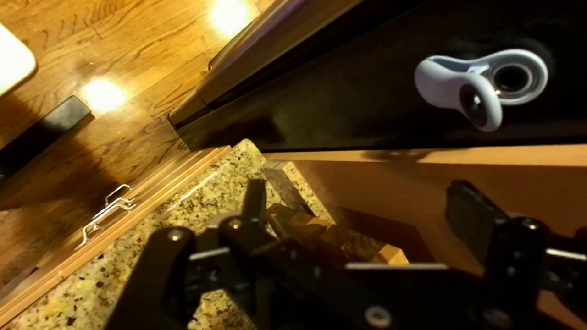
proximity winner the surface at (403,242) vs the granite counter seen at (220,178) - the surface at (403,242)
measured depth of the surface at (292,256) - 9.1 cm
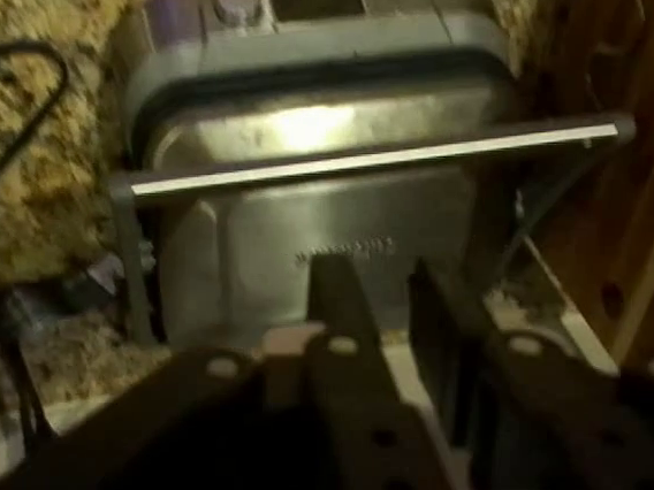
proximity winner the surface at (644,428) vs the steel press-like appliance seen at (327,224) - the surface at (644,428)
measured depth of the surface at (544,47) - 75.3 cm
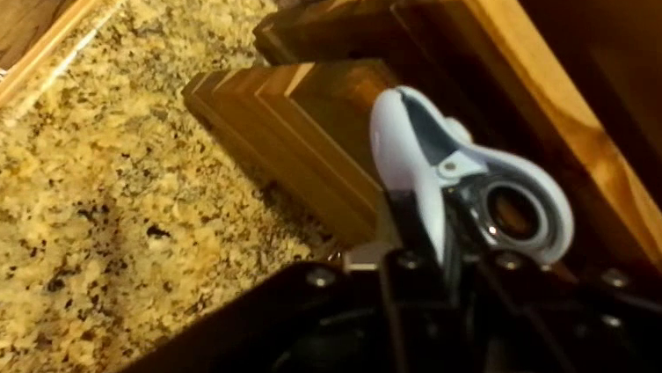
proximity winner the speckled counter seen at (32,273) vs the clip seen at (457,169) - the clip
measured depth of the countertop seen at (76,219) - 55.4 cm
